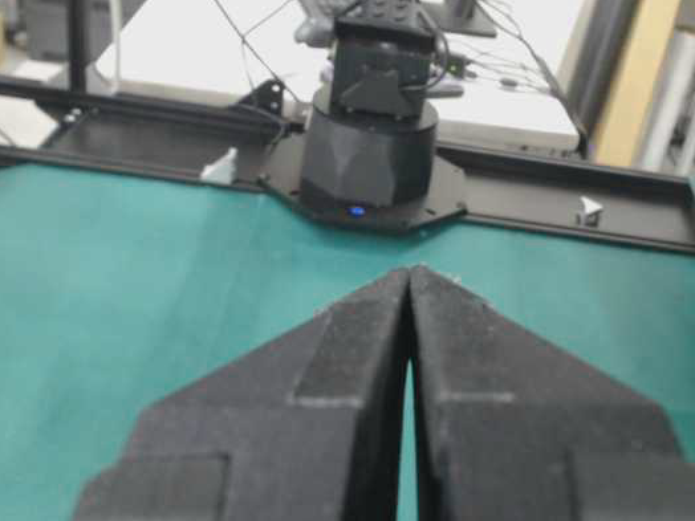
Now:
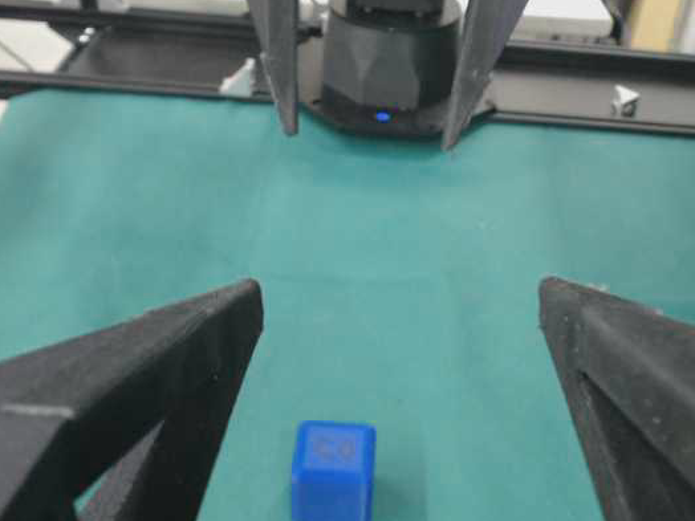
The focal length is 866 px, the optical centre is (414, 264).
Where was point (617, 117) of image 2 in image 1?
[581, 226]
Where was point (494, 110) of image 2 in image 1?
[464, 212]
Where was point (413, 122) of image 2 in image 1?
[386, 218]
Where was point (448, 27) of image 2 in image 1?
[426, 131]
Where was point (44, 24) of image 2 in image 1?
[31, 102]
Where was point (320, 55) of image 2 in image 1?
[301, 149]
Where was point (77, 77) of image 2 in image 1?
[58, 154]
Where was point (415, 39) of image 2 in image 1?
[393, 140]
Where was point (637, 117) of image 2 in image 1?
[600, 227]
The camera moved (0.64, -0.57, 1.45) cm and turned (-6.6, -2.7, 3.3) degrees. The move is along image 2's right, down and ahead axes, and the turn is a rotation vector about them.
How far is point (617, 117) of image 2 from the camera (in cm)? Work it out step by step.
Same point in image 1: (581, 226)
Lens distortion: small
With the camera's turn undone = (581, 226) rotated by (6.6, 2.7, -3.3) degrees = (621, 113)
Parallax in x = 621 - 617 = 4 px, too small to triangulate
Estimated depth: about 77.0 cm
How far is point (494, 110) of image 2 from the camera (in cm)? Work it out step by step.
Same point in image 1: (464, 212)
Lens distortion: small
With the camera's turn undone = (464, 212) rotated by (6.6, 2.7, -3.3) degrees = (500, 106)
Parallax in x = 500 - 494 = 6 px, too small to triangulate
Estimated depth: about 74.8 cm
